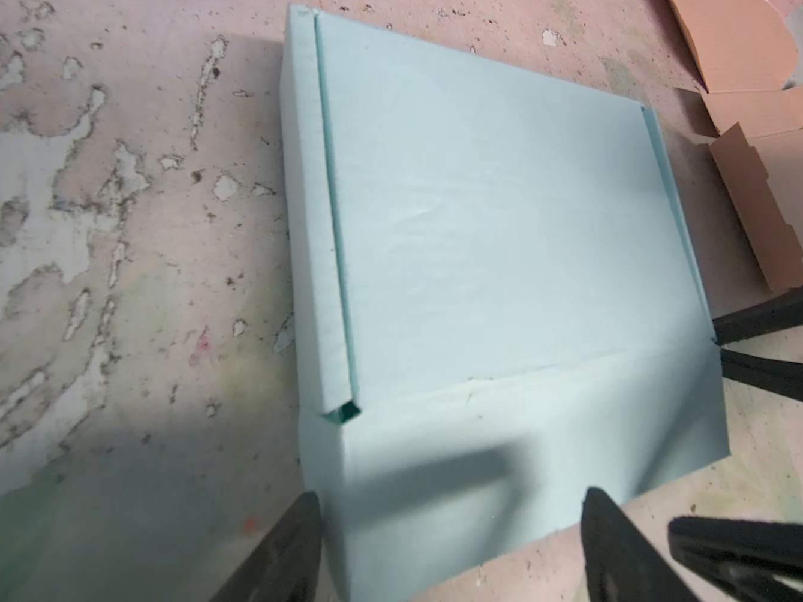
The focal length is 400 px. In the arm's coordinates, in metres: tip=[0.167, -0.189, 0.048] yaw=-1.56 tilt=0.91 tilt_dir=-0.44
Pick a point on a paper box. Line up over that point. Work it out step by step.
Paper box: at (510, 358)
Going straight down, the gripper lands at: (441, 508)
Offset right in the image ~ 0.020 m
Offset up in the image ~ 0.034 m
Image right, in the arm's axes = (cos(yaw), sin(yaw)) = (cos(-1.56), sin(-1.56)) = (0.011, -1.000)
Image up, in the arm's axes = (-sin(yaw), cos(yaw)) = (1.000, 0.011)
Move = offset right * image right + offset up * image up = 0.020 * (0.011, -1.000) + 0.034 * (1.000, 0.011) = (0.034, -0.020) m
Goal = tip + move = (0.167, -0.189) + (0.034, -0.020) = (0.201, -0.209) m
Length of the move = sqrt(0.034**2 + (-0.020)**2) = 0.039 m
Lined up before the move (within 0.02 m)? 0.039 >= 0.02, so no
